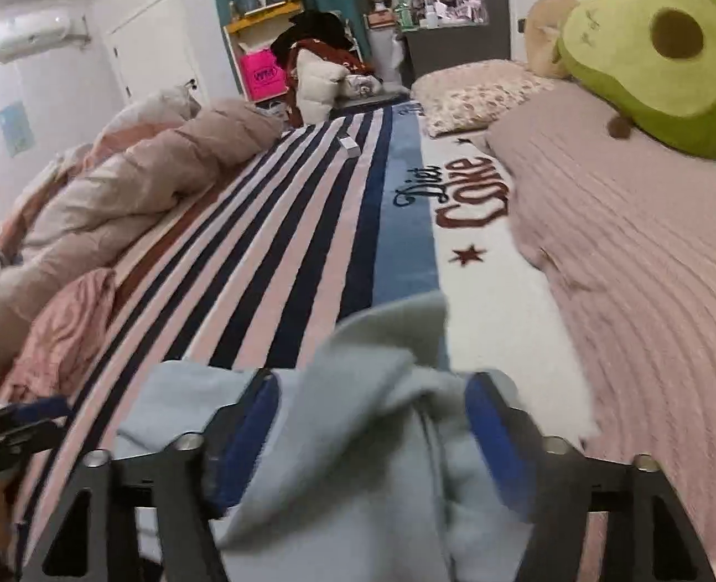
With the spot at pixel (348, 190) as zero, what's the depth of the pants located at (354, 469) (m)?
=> -0.397 m
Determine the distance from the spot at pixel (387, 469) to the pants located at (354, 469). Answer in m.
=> 0.017 m
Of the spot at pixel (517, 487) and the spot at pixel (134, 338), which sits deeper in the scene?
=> The spot at pixel (134, 338)
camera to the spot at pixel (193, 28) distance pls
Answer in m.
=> 2.092 m
